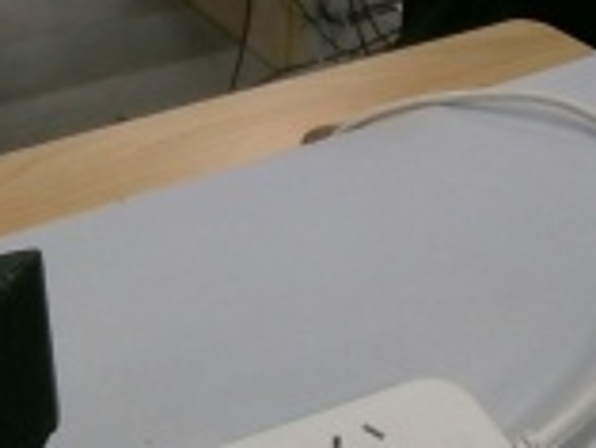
What's the camera's distance to the point at (415, 438) in centimetres? Tell me briefly.
=> Maybe 26.6 cm.
What's the camera's distance to the point at (324, 36) in centimetres? Tell me briefly.
=> Maybe 182.6 cm.
What's the camera's distance to the point at (195, 332) in centimetres? Tell me briefly.
=> Maybe 34.2 cm.
What's the camera's distance to the point at (165, 153) in centimetres? Tell me briefly.
=> Maybe 47.8 cm.
What's the camera's distance to the point at (1, 85) in centimetres? Tell me briefly.
=> Maybe 178.5 cm.
